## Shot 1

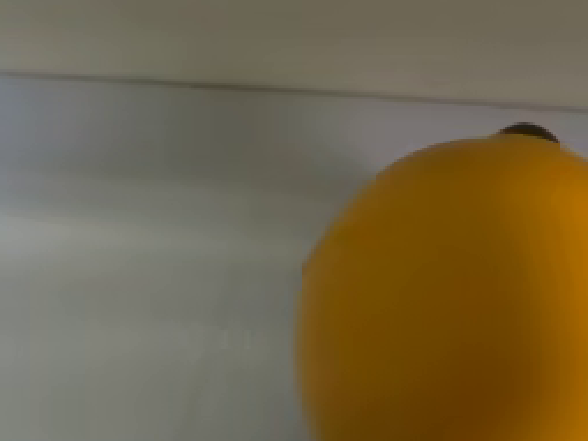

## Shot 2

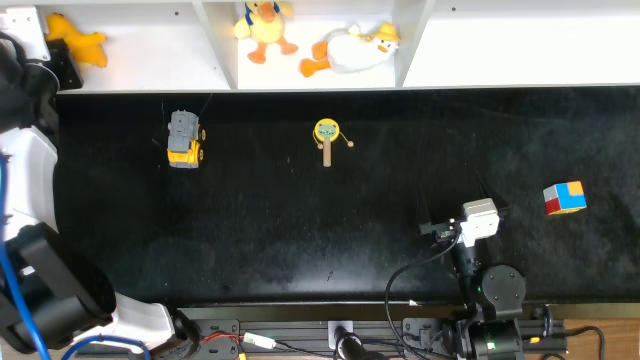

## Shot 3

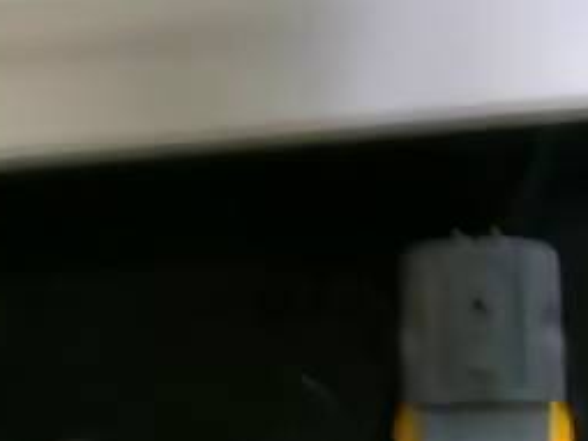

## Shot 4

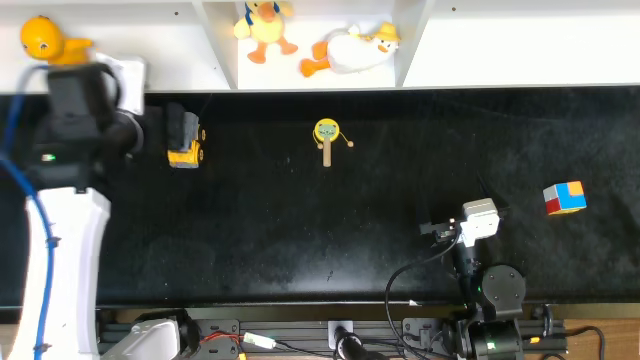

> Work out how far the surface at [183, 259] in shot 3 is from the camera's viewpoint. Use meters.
About 0.313 meters from the camera.
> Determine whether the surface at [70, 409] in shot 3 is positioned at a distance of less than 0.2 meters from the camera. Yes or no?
no
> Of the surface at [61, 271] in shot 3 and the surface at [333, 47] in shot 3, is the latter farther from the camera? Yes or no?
no
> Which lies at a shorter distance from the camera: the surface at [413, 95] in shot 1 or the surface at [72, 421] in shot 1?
Should be the surface at [72, 421] in shot 1.
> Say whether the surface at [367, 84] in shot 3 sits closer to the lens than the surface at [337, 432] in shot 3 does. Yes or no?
yes
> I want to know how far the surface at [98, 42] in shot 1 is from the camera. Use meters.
Close to 0.280 meters.
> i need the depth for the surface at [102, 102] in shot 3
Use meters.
Somewhere near 0.223 meters.
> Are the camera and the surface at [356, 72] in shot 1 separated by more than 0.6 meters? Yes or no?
no
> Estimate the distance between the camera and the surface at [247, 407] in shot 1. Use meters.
0.206 meters.
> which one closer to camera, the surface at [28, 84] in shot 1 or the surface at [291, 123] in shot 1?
Pretty sure it's the surface at [291, 123] in shot 1.
